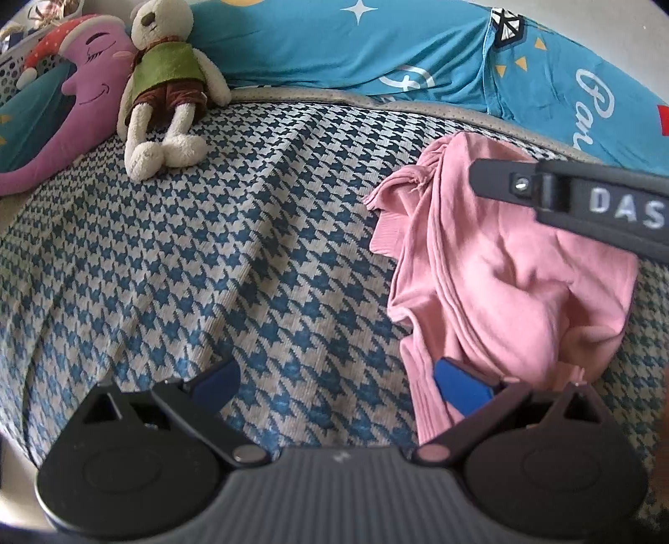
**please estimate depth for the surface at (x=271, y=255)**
About 234 millimeters.

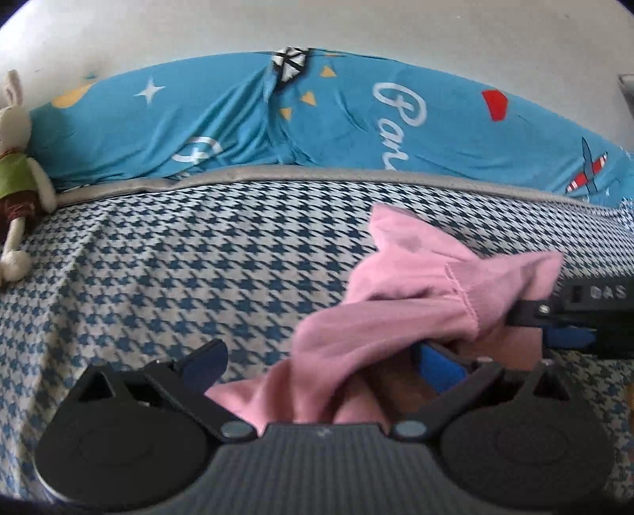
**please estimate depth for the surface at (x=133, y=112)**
About 322 millimeters.

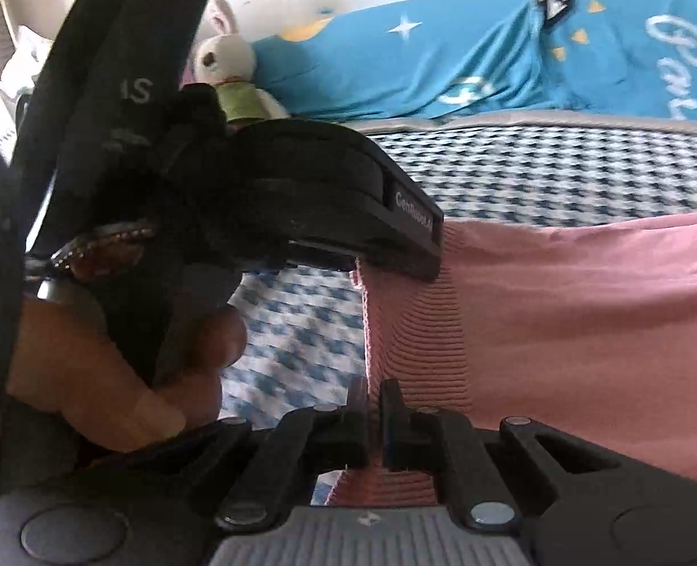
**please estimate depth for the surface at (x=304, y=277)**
About 357 millimeters.

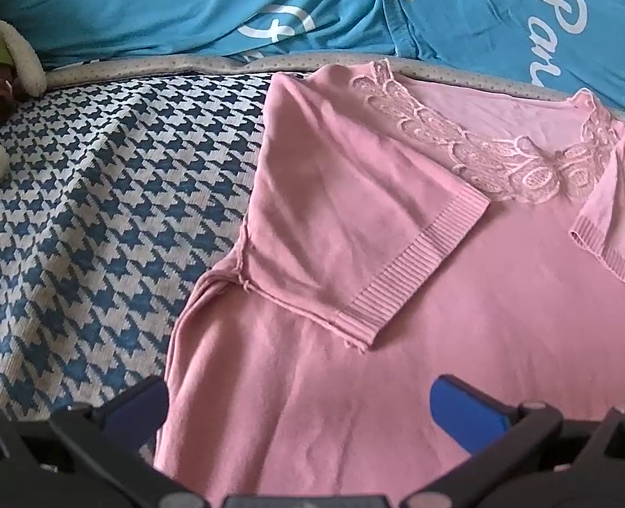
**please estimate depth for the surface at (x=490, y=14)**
About 342 millimeters.

